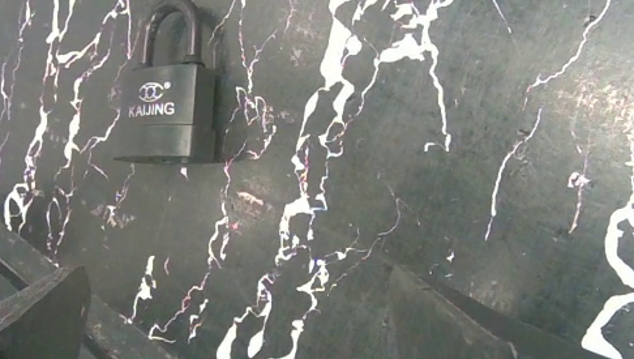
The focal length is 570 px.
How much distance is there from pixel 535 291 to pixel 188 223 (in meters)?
0.17

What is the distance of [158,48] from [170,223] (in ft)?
0.33

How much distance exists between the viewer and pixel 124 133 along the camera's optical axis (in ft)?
0.95

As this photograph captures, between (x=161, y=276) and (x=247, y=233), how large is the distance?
0.06 meters

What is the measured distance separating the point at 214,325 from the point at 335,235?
0.09 metres

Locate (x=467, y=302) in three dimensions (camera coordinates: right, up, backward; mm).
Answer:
(29, -24, -115)

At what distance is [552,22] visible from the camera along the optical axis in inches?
8.89

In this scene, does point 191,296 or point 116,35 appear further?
point 116,35

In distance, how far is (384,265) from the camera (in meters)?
0.25

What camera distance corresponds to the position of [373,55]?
25.8 cm

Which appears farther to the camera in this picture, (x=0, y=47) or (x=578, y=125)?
(x=0, y=47)

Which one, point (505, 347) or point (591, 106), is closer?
point (505, 347)

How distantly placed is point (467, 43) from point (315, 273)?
0.12 metres

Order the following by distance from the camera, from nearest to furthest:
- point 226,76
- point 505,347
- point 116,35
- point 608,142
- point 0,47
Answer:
point 505,347 → point 608,142 → point 226,76 → point 116,35 → point 0,47

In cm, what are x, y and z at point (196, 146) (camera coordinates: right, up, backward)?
(-6.0, 1.6, -27.5)

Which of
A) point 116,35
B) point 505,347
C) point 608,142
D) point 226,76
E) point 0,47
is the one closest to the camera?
point 505,347

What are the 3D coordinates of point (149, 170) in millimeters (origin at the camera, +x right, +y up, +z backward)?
(-97, 5, -316)

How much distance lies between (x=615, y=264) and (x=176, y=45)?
0.23 meters

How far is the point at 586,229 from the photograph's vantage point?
217 millimetres

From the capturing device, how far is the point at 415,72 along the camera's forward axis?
9.79 inches

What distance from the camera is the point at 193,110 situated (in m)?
0.27

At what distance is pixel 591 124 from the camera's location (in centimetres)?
21.8

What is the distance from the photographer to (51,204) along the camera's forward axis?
1.165 feet
